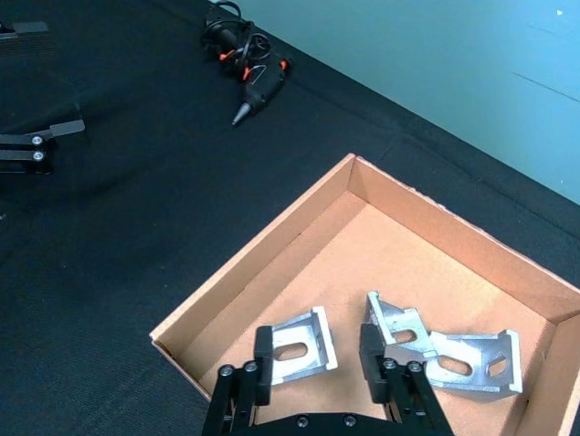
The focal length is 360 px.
The estimated depth of the box located at x=272, y=244 from the camera is twenty-six centimetres.
The camera depth at pixel x=136, y=286 is twenty-six centimetres.
The estimated distance from the box located at x=272, y=244 to pixel x=136, y=286 is ten centimetres.
From where the picture was taken, pixel x=247, y=359 is about twenty-three centimetres away.
The estimated depth of pixel x=162, y=301 from the camera is twenty-five centimetres.
The camera depth at pixel x=448, y=161 is thirty-five centimetres.
Relative to the camera, pixel x=417, y=154 sits at a depth of thirty-five centimetres.
